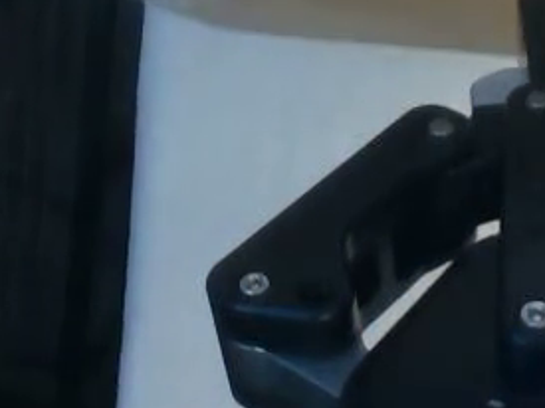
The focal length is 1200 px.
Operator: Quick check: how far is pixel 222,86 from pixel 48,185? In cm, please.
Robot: 103
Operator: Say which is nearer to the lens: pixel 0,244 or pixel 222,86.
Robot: pixel 222,86
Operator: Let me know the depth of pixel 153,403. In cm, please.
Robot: 62
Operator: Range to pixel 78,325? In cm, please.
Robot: 159
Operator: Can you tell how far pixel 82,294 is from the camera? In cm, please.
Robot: 156
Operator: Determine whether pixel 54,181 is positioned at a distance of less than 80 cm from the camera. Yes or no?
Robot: no
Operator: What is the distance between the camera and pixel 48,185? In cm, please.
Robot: 154
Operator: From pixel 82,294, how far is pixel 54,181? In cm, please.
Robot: 15
